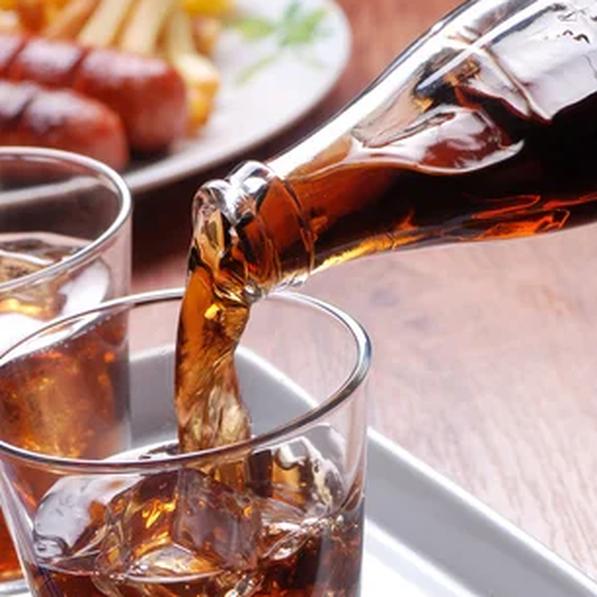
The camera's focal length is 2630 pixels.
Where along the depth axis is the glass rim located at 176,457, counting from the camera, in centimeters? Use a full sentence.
Measured from the camera, the glass rim located at 176,457 is 52.1 centimeters away.

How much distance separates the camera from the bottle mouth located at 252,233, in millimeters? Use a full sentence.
The camera sees the bottle mouth located at 252,233 at a depth of 544 millimeters.

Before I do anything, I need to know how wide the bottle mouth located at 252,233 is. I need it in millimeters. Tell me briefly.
The bottle mouth located at 252,233 is roughly 25 millimeters across.

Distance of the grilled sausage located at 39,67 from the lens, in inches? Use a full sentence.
The grilled sausage located at 39,67 is at a depth of 37.4 inches.

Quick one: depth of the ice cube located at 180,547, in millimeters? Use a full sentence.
The ice cube located at 180,547 has a depth from the camera of 555 millimeters.

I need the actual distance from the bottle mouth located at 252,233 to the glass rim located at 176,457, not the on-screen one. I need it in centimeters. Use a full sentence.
The glass rim located at 176,457 lies at a distance from the bottle mouth located at 252,233 of about 5.4 centimeters.

